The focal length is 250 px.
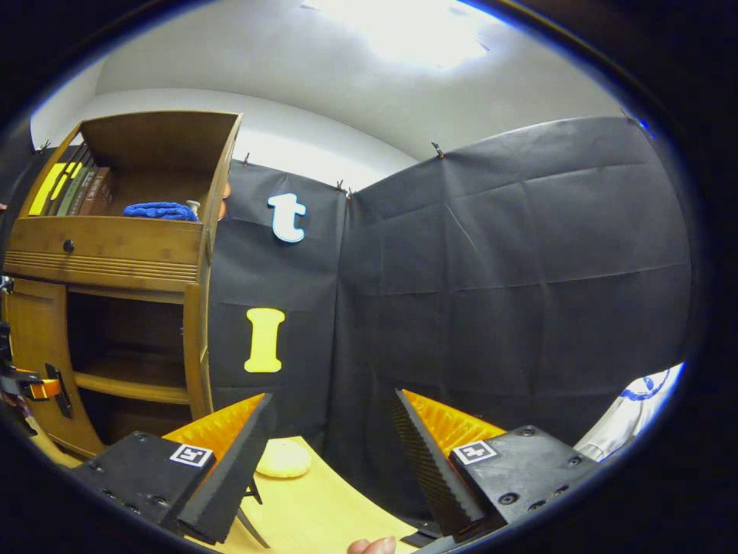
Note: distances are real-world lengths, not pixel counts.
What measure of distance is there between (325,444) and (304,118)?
107.25 inches

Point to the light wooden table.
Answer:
(330, 515)

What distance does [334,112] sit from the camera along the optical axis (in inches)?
70.00

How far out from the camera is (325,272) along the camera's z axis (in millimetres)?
1244

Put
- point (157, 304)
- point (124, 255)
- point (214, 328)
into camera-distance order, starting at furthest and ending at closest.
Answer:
point (214, 328)
point (157, 304)
point (124, 255)

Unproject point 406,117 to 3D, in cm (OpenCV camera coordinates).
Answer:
(42.9, -172.4, 188.0)

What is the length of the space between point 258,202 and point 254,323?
2.094 feet

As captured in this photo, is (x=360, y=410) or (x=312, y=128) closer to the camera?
(x=360, y=410)

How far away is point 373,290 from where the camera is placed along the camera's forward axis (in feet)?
3.524

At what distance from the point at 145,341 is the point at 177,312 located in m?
0.162

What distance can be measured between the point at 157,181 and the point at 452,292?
1139 millimetres

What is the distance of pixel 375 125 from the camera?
1997 mm

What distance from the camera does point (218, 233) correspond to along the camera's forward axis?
2.811 feet

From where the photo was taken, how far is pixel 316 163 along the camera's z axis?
60.63 inches

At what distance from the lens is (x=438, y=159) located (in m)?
0.894

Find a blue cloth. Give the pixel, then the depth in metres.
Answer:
(161,210), 0.374 metres

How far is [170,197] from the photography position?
24.46 inches

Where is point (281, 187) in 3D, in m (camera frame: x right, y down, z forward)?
(-0.442, -0.541, 1.154)

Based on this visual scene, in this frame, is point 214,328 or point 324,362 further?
point 324,362
